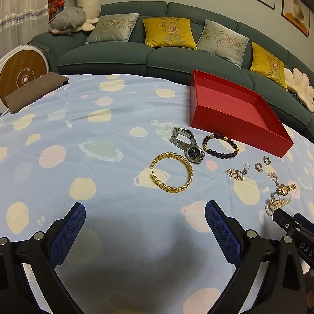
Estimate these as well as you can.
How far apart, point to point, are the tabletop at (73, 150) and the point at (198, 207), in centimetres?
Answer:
about 19.3 centimetres
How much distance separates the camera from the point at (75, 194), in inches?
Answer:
about 6.2 inches
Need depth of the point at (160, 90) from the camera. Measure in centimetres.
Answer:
about 35.3 centimetres
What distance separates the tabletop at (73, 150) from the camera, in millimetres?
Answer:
about 200 millimetres
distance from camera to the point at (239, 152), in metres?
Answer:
about 0.245 metres
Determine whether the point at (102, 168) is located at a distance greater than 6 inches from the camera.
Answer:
yes
